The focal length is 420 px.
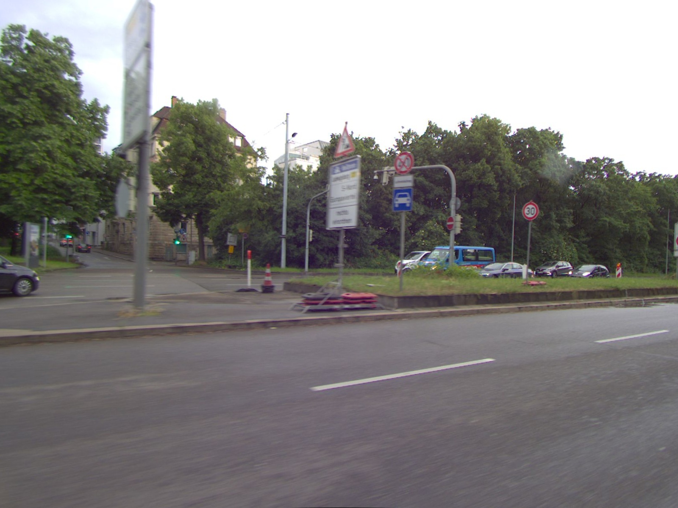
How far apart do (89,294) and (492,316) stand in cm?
1202

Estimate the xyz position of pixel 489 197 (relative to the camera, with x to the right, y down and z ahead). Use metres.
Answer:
(15.28, -5.50, 42.36)

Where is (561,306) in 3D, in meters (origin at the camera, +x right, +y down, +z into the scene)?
(7.09, 1.61, 13.22)

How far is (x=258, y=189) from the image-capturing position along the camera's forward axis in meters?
34.2

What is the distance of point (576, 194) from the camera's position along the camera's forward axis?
57.4 metres

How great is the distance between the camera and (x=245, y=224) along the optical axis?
115 ft

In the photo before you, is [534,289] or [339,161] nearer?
[339,161]

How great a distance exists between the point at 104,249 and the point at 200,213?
120 ft

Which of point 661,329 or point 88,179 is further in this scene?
point 88,179

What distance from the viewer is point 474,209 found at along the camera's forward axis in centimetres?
4987

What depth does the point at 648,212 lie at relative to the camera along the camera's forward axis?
6302cm

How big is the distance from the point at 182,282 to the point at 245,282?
4448 millimetres

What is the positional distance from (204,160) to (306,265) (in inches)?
709

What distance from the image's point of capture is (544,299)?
13739 mm

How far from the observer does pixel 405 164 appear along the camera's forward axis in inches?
444

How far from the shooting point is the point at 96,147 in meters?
37.2

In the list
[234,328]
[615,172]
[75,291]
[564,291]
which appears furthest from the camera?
[615,172]

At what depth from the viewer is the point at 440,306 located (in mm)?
10992

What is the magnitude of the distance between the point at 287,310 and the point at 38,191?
2960cm

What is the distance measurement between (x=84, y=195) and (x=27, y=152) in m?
5.21

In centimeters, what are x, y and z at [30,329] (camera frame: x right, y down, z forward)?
(-463, 109, 632)

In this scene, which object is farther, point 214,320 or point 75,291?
point 75,291

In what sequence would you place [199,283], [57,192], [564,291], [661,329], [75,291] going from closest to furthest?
[661,329] < [75,291] < [564,291] < [199,283] < [57,192]
